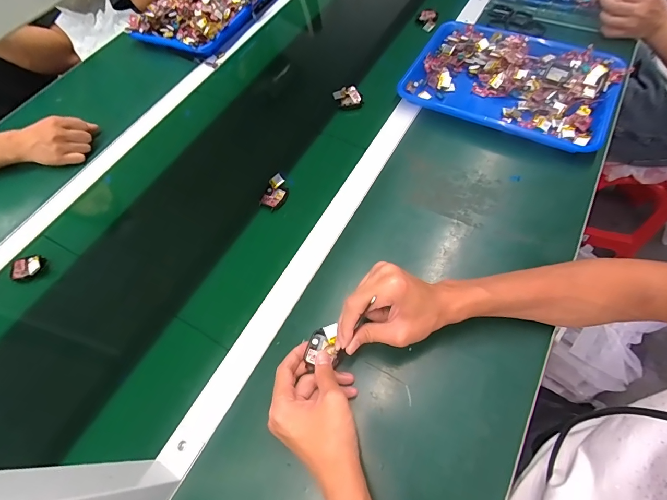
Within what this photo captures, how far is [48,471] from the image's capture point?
0.254 m

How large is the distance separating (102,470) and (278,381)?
16.3 centimetres

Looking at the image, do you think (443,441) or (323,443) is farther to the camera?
(443,441)

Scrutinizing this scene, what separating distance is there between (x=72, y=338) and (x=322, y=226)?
0.620m

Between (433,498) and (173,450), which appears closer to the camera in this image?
(433,498)

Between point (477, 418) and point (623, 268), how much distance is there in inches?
9.19

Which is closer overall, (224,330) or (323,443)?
(323,443)

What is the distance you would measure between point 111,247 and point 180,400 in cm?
53.2

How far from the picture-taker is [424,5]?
96.1 centimetres

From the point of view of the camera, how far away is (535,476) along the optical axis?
43.8cm

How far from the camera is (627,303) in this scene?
14.88 inches

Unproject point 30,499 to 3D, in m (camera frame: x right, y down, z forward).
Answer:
(-0.192, 0.157, 0.219)

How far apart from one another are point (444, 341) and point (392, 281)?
13.2 cm

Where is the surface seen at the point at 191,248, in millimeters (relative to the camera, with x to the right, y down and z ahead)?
(-378, -3, 924)

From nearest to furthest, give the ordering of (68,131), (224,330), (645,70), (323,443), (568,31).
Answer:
1. (323,443)
2. (224,330)
3. (68,131)
4. (568,31)
5. (645,70)

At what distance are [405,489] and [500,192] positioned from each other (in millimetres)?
410

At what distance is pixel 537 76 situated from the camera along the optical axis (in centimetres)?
62.2

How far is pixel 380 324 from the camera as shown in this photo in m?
0.371

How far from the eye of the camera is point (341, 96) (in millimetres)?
644

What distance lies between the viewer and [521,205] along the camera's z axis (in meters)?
0.504

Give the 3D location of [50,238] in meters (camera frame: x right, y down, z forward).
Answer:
(-0.455, -0.018, 0.560)

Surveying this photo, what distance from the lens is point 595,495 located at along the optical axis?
0.343m

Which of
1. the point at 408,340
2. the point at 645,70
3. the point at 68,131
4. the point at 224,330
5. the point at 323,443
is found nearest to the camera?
the point at 323,443
